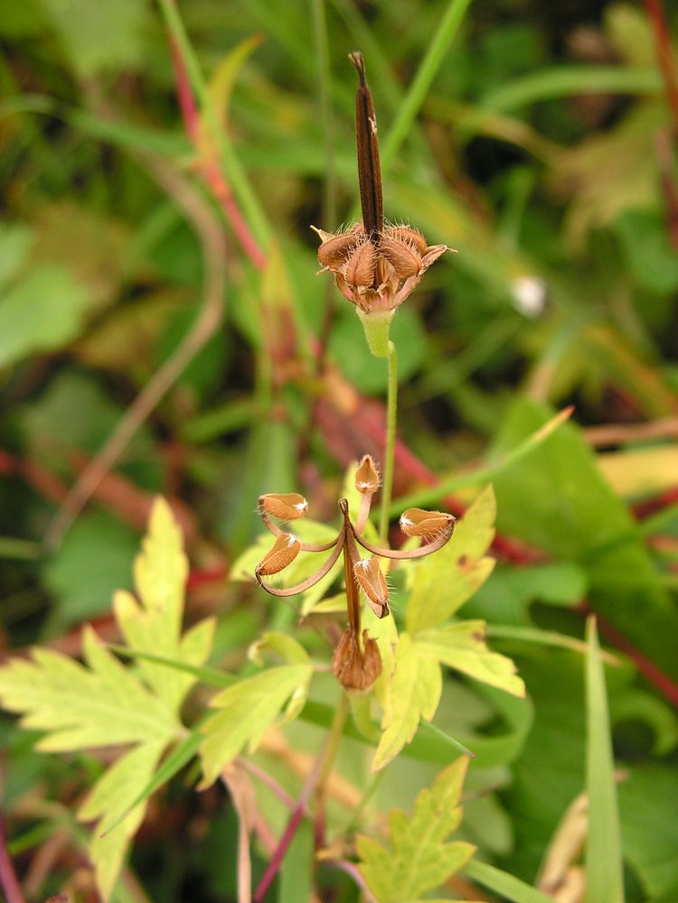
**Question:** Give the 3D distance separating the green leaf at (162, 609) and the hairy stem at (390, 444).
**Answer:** 0.030 meters.

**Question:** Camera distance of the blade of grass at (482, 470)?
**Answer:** 0.122 meters.

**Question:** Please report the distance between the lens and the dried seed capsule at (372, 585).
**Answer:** 0.085 meters.

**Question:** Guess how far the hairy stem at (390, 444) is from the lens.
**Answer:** 0.095 meters.

